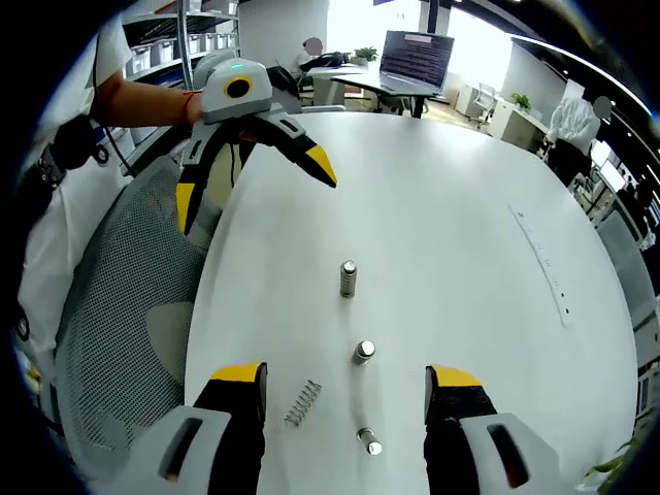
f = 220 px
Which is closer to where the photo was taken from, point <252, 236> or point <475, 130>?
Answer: Point <252, 236>
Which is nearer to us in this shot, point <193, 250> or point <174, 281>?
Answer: Point <174, 281>
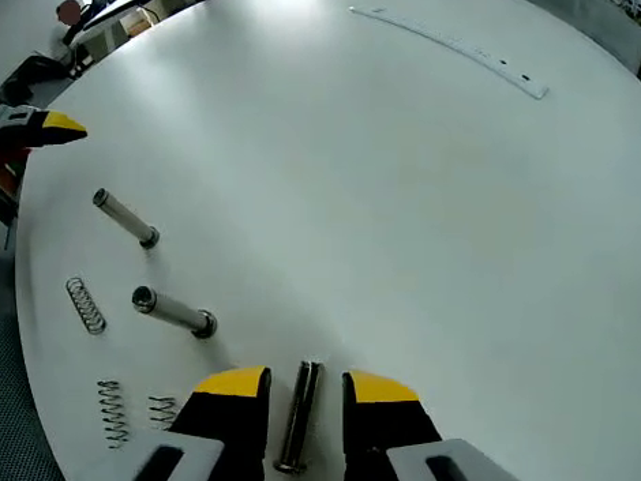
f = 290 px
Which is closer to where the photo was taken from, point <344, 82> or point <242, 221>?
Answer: Point <242, 221>
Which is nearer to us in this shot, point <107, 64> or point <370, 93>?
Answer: Point <370, 93>
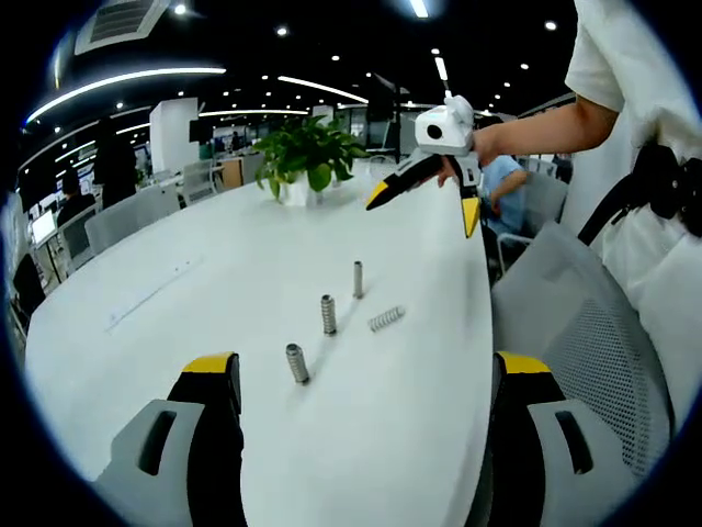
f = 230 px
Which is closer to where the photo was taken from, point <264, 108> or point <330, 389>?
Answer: Point <330, 389>
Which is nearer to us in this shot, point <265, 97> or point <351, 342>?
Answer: Point <351, 342>
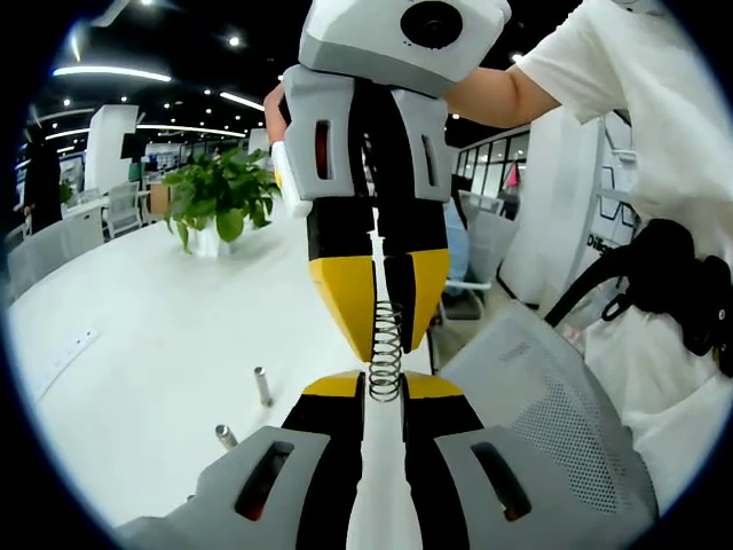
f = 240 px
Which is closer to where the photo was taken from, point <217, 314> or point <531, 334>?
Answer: Point <531, 334>
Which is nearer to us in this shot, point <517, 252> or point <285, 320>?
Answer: Point <285, 320>
